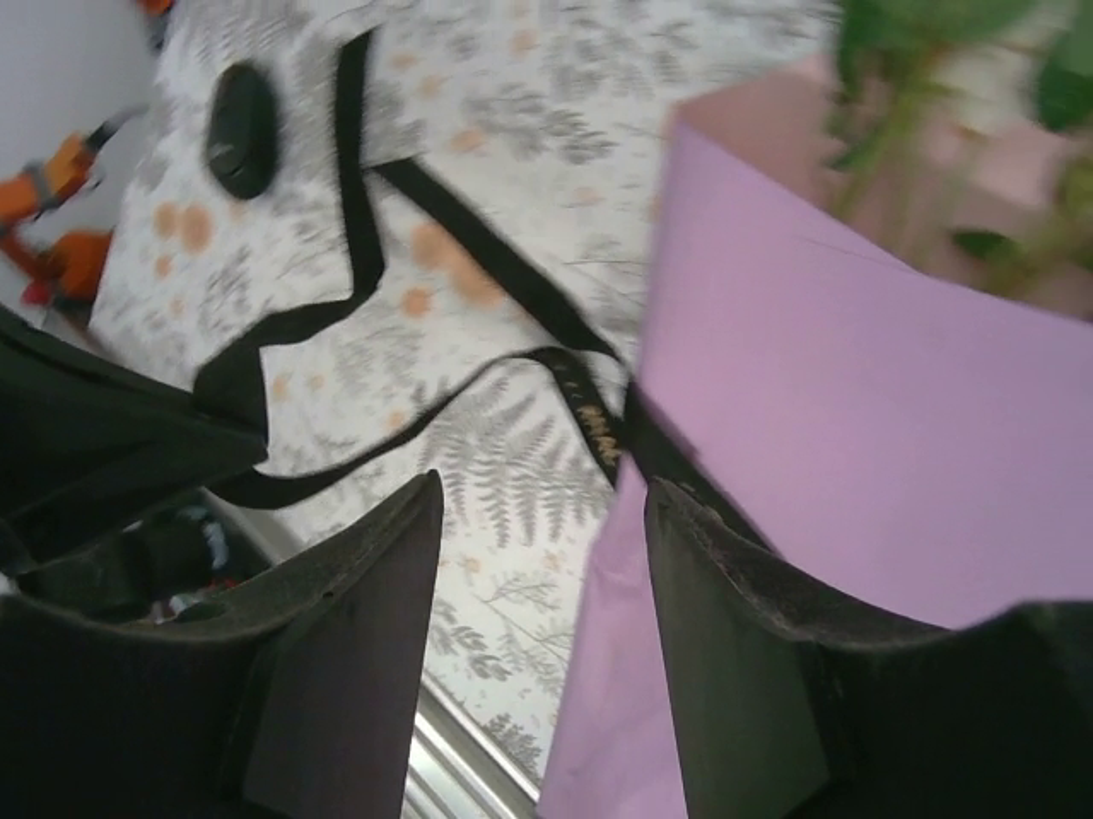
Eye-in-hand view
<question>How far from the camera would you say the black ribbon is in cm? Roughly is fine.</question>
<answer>24 cm</answer>
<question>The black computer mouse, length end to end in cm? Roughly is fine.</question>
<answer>10 cm</answer>
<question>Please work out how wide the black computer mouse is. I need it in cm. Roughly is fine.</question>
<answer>5 cm</answer>
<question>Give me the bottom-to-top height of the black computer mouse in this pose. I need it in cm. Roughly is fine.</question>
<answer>3 cm</answer>
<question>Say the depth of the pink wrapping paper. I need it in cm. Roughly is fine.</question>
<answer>26 cm</answer>
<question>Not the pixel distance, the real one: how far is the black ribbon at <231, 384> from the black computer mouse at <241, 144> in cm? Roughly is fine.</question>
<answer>30 cm</answer>
